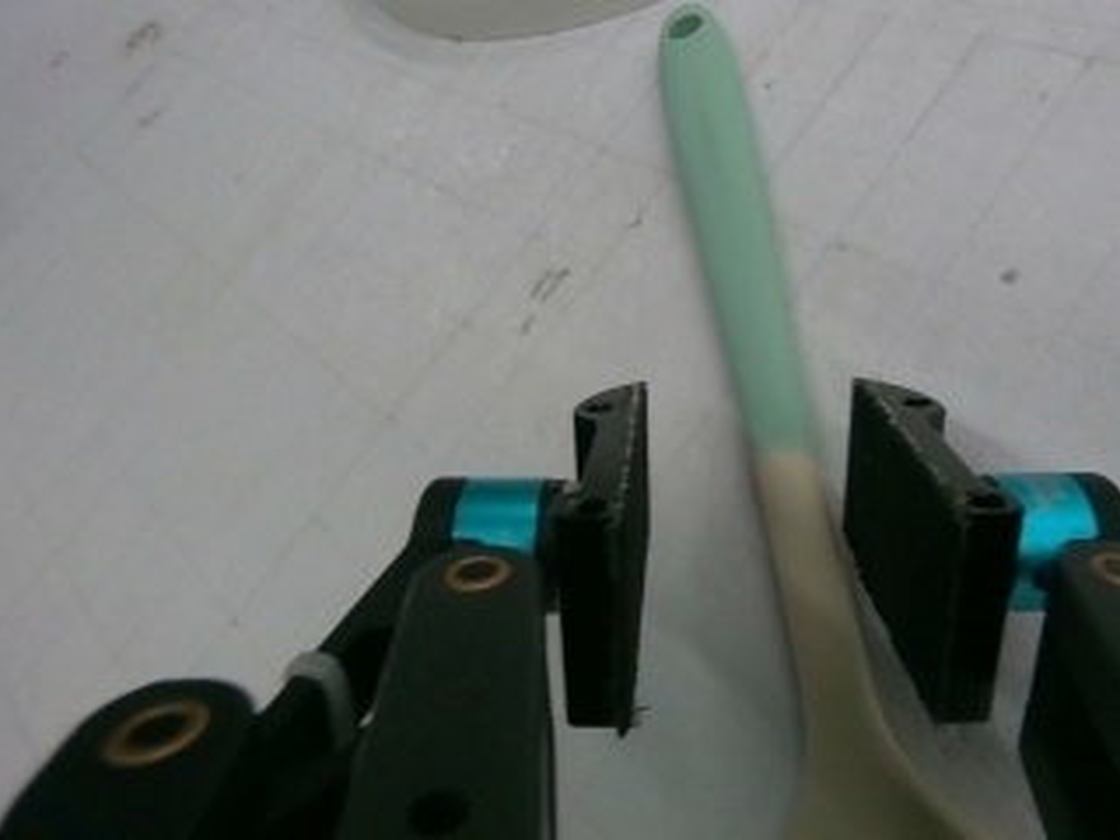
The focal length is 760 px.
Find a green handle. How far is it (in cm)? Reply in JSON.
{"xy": [705, 106], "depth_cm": 15.2}
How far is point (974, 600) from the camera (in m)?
0.07
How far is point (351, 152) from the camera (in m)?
0.20
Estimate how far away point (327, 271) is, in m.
0.18
